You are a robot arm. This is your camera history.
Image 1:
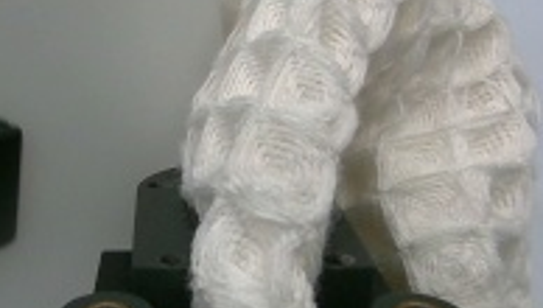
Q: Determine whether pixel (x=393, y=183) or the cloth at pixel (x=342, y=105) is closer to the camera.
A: cloth at pixel (x=342, y=105)
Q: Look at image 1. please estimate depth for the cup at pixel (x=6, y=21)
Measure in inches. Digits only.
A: 3.7
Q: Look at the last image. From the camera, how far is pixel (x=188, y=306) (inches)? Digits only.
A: 3.0
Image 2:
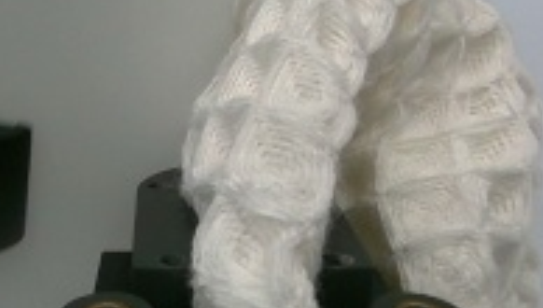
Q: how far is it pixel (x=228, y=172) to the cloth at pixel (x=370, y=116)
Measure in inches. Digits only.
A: 1.8
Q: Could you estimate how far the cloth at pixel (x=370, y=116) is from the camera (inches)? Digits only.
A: 4.5
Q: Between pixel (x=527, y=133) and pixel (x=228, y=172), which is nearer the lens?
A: pixel (x=228, y=172)
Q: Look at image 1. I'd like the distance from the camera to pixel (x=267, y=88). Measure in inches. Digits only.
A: 3.2
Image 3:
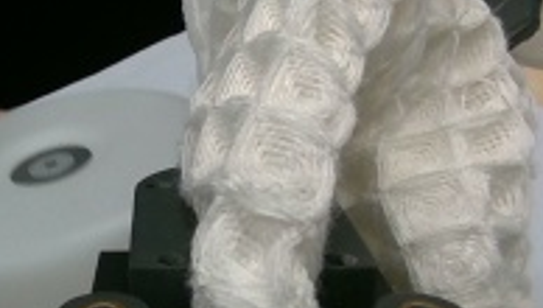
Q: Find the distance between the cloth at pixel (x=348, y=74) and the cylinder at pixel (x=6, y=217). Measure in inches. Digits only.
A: 3.2
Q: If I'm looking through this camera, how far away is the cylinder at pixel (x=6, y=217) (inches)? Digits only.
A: 4.8
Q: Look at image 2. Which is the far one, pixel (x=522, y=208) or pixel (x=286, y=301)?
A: pixel (x=522, y=208)
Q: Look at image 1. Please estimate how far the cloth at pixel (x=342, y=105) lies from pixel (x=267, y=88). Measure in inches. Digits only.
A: 0.4
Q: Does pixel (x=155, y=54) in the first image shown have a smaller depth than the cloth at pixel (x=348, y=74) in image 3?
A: no
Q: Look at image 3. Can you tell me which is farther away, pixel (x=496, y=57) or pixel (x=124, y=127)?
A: pixel (x=124, y=127)
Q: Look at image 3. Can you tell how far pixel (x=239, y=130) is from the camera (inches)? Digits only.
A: 3.1
